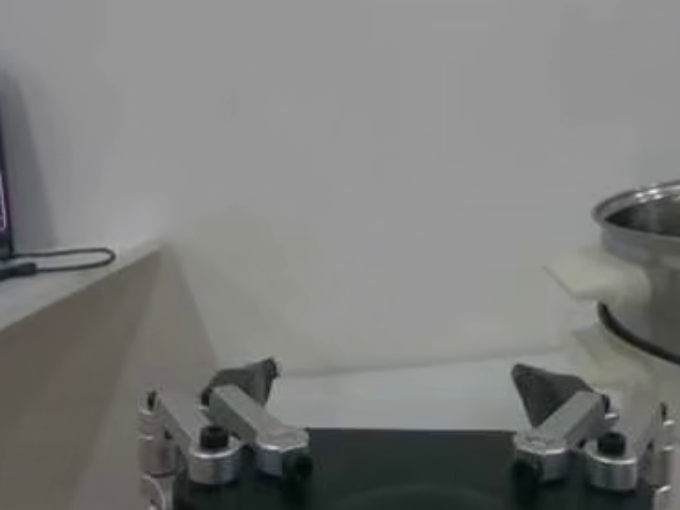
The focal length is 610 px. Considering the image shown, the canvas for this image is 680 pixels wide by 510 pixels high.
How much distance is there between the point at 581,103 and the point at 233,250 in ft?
1.478

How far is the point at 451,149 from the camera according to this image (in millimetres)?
697

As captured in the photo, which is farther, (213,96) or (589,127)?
(213,96)

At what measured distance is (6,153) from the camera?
778 mm

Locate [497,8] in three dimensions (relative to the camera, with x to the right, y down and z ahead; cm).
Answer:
(17.8, -27.7, 65.6)

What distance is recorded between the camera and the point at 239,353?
792 millimetres

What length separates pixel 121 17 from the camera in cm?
72.0

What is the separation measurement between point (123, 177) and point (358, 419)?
16.21 inches

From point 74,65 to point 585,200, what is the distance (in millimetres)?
636

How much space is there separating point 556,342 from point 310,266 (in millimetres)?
313

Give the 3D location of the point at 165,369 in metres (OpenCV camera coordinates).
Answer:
(-0.228, 0.149, 0.814)

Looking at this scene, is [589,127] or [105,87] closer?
[589,127]

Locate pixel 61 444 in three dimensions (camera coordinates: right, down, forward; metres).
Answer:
(-0.382, 0.260, 0.862)

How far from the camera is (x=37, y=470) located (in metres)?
0.877

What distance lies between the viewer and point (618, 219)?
44.5 centimetres

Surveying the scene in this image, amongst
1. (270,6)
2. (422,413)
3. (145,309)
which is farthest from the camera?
(145,309)

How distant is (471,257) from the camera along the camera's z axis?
2.360 feet

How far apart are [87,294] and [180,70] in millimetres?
314

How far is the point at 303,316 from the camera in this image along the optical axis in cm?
76.7

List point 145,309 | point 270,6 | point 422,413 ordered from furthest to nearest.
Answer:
point 145,309, point 270,6, point 422,413

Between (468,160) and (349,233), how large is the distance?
16.7 cm

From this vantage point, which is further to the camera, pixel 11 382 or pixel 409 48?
pixel 11 382

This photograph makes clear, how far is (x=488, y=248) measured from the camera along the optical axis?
0.714 metres
